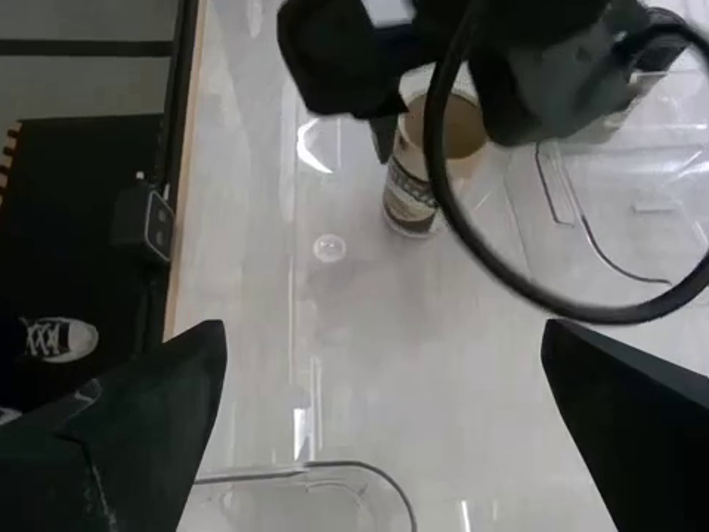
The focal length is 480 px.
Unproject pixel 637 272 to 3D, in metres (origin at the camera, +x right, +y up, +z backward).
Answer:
(0.227, -0.005, -0.387)

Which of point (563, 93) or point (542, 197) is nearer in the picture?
point (563, 93)

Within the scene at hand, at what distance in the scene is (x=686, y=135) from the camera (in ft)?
1.451

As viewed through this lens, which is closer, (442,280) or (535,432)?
(535,432)

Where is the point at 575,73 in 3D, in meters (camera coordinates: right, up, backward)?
(0.090, 0.079, -0.197)

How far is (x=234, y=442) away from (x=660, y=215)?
0.387 m

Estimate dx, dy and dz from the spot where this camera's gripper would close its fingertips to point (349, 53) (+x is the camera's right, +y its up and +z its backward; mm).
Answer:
(-12, 112, -104)

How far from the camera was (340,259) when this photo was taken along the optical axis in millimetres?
381

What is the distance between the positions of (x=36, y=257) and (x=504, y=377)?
1.281 m

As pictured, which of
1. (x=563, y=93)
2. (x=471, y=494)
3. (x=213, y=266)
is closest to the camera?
(x=563, y=93)

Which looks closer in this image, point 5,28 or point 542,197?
point 542,197

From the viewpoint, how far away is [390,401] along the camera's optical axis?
34.1 centimetres

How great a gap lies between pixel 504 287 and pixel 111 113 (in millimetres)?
1432

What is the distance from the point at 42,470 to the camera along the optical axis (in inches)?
1.91

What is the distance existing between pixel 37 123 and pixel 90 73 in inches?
9.19

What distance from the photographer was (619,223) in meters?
0.403

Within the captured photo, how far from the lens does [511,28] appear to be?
19.7 cm

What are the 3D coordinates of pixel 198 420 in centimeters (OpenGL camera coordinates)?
(-2.9, -2.8, -8.9)

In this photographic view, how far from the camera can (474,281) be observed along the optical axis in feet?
1.242

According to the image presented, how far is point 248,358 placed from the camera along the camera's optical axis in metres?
0.349

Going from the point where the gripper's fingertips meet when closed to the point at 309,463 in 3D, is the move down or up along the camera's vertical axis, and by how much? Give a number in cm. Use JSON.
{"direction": "down", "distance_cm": 11.4}

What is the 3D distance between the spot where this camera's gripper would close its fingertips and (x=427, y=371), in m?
0.251

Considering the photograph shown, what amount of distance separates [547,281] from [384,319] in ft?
0.437

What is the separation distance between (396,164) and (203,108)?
216mm

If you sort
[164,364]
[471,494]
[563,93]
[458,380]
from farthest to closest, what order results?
1. [458,380]
2. [471,494]
3. [563,93]
4. [164,364]

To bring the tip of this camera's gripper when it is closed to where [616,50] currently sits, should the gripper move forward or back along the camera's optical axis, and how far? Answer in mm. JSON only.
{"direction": "forward", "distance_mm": 90}

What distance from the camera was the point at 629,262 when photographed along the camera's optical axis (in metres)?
0.390
